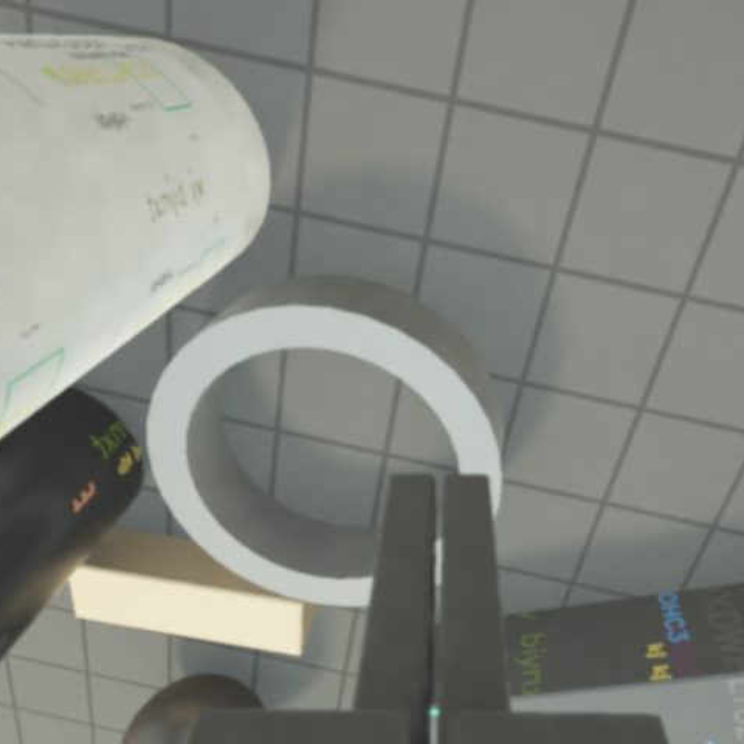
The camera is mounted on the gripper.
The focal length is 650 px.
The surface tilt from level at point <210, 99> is 89 deg.
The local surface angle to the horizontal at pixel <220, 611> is 0 deg.
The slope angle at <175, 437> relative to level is 0 deg.
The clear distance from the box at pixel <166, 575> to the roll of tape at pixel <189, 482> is 6 mm.
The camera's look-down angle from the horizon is 61 deg.
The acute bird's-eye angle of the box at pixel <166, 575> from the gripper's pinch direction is 7 deg.
